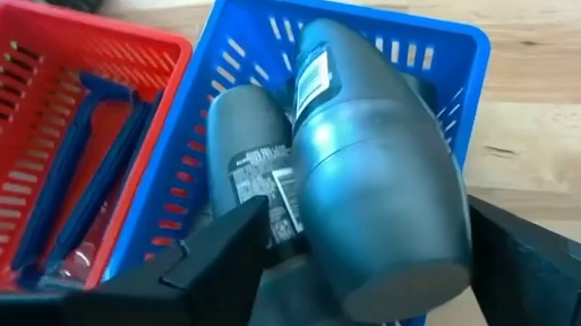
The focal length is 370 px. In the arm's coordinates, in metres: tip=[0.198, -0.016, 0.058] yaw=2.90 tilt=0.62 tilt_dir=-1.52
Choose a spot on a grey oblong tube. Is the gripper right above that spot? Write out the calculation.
Grey oblong tube: pixel (368, 199)
Going straight down, the gripper lands at: (369, 216)
Offset right in the picture ≈ 0.004 m
Offset up in the picture ≈ 0.001 m
Picture right, in the arm's axes = (cos(yaw), sin(yaw)) = (cos(2.90), sin(2.90)) = (-0.971, 0.239)
Picture up, in the arm's axes = (-sin(yaw), cos(yaw)) = (-0.239, -0.971)
Move = offset right × picture right + offset up × picture up = 0.004 × (-0.971, 0.239) + 0.001 × (-0.239, -0.971) = (-0.004, 0.000) m
Goal = tip + move = (0.198, -0.016) + (-0.004, 0.000) = (0.194, -0.016) m
Length of the move = √((-0.004)² + 0.000²) = 0.004 m
Lined up (within 0.02 m)? 0.004 < 0.02, so yes
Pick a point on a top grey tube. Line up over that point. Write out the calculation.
Top grey tube: pixel (427, 232)
Going straight down, the gripper lands at: (369, 216)
Offset right in the picture ≈ 0.015 m
Offset up in the picture ≈ -0.006 m
Picture right, in the arm's axes = (cos(yaw), sin(yaw)) = (cos(2.90), sin(2.90)) = (-0.971, 0.239)
Picture up, in the arm's axes = (-sin(yaw), cos(yaw)) = (-0.239, -0.971)
Move = offset right × picture right + offset up × picture up = 0.015 × (-0.971, 0.239) + (-0.006) × (-0.239, -0.971) = (-0.013, 0.009) m
Goal = tip + move = (0.198, -0.016) + (-0.013, 0.009) = (0.185, -0.007) m
Length of the move = √((-0.013)² + 0.009²) = 0.016 m
Lined up before the move (within 0.02 m)? 0.016 < 0.02, so yes
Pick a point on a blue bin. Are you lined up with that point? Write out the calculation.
Blue bin: pixel (233, 28)
Going straight down, the gripper lands at: (369, 216)
Offset right in the picture ≈ -0.061 m
Offset up in the picture ≈ 0.083 m
Picture right, in the arm's axes = (cos(yaw), sin(yaw)) = (cos(2.90), sin(2.90)) = (-0.971, 0.239)
Picture up, in the arm's axes = (-sin(yaw), cos(yaw)) = (-0.239, -0.971)
Move = offset right × picture right + offset up × picture up = -0.061 × (-0.971, 0.239) + 0.083 × (-0.239, -0.971) = (0.039, -0.095) m
Goal = tip + move = (0.198, -0.016) + (0.039, -0.095) = (0.237, -0.111) m
Length of the move = √(0.039² + (-0.095)²) = 0.103 m
Lined up (within 0.02 m)? 0.103 ≥ 0.02, so no
